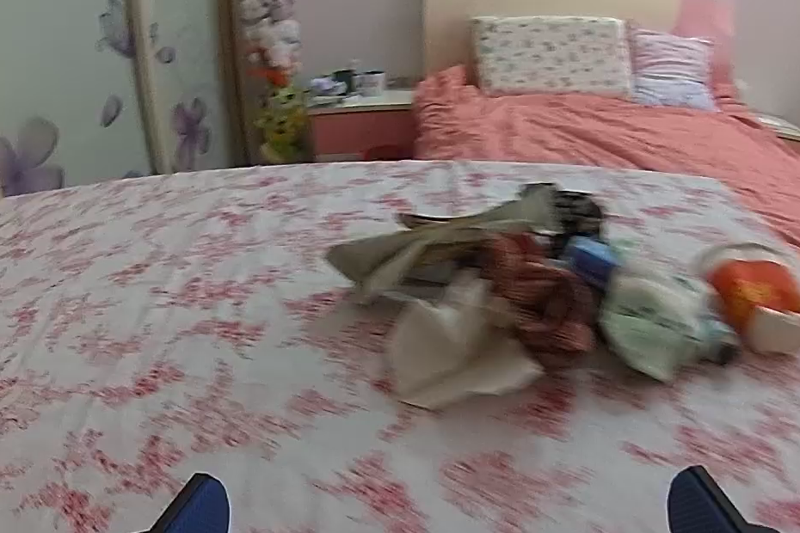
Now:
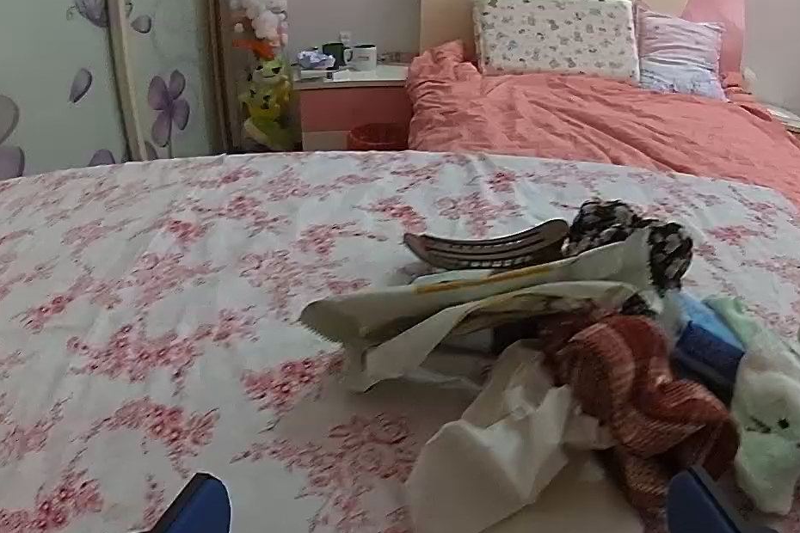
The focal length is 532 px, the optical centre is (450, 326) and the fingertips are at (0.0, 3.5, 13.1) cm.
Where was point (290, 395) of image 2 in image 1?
[317, 311]
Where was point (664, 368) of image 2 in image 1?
[541, 261]
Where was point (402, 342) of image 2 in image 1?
[386, 269]
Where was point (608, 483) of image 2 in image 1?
[519, 345]
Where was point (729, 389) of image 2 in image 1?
[603, 288]
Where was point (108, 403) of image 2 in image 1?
[186, 322]
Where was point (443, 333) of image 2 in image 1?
[412, 259]
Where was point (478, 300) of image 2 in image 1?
[434, 236]
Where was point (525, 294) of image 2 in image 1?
[462, 228]
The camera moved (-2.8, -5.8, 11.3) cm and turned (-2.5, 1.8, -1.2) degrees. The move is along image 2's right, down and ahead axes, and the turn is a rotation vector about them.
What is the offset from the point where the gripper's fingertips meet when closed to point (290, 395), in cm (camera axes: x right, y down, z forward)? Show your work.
Match in image 1: (317, 311)
Lens distortion: small
Corrected for the turn = (317, 311) rotated by (2.5, -1.8, 1.2) degrees = (299, 285)
Shift in y = 285 - 395 = -110 px
Pixels from centre = 285 - 326 = -41 px
Depth = (focal length * move down - pixels from centre * move ahead) / shift = (532 * (-5.8) - (-41) * 11.3) / (-110) = (-3085.6 - (-463.3)) / (-110) = -2622.3 / (-110) = 23.8 cm
Right of the camera: about -7.5 cm
Down from the camera: about 3.2 cm
Offset = (right, down, depth) - fingertips = (-7.5, 3.2, 23.8) - (0.0, 3.5, 13.1) = (-7.5, -0.3, 10.7) cm
Between the fingers? no
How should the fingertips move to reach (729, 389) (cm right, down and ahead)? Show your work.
Match in image 1: (603, 288)
Lens distortion: too large to triangulate
Depth by eye: about 20.0 cm
Right of the camera: about 11.7 cm
Down from the camera: about 2.6 cm
Offset = (right, down, depth) - fingertips = (11.7, 2.6, 20.0) - (0.0, 3.5, 13.1) = (11.7, -0.9, 6.9) cm
Between the fingers? no
